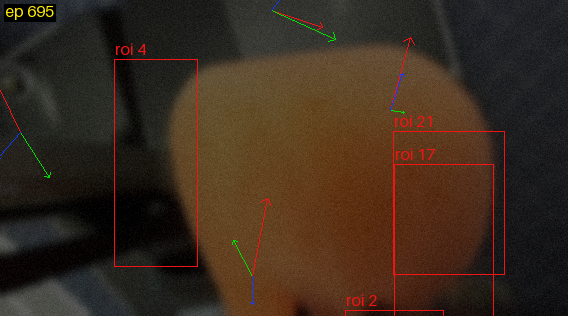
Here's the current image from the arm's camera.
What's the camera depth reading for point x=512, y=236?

63.4 centimeters

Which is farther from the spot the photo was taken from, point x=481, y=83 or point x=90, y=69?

point x=481, y=83

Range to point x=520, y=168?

60.3 centimeters

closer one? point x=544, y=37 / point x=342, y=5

point x=342, y=5

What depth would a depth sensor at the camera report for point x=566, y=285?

63.7 centimeters

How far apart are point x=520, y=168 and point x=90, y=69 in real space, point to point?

77.2 centimeters

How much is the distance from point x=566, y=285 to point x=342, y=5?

72.9 centimeters

